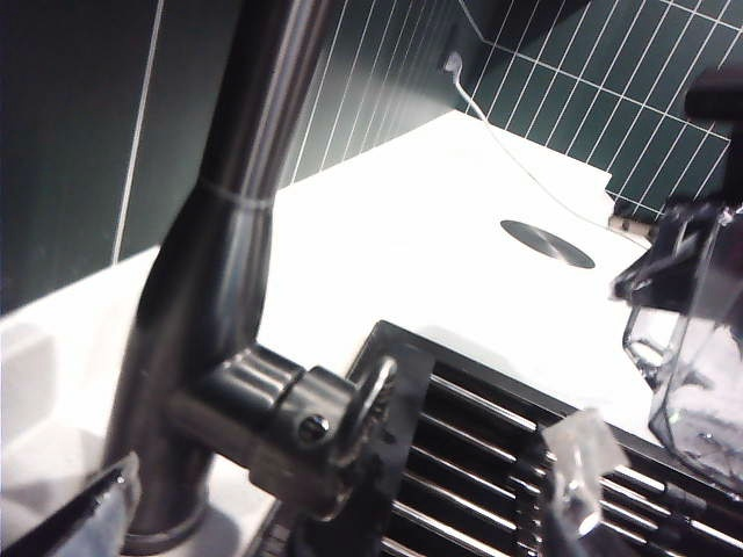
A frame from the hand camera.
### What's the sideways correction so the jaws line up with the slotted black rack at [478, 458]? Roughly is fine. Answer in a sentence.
For the fingers to line up with the slotted black rack at [478, 458], the hand should shift 8 cm to the right.

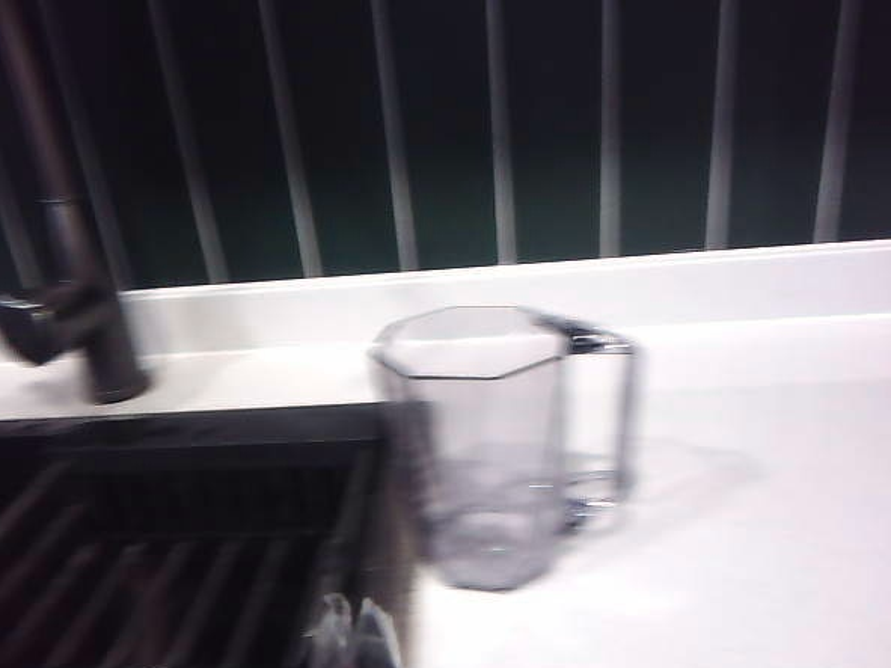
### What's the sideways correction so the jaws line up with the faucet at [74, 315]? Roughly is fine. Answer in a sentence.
For the fingers to line up with the faucet at [74, 315], the hand should shift 22 cm to the left.

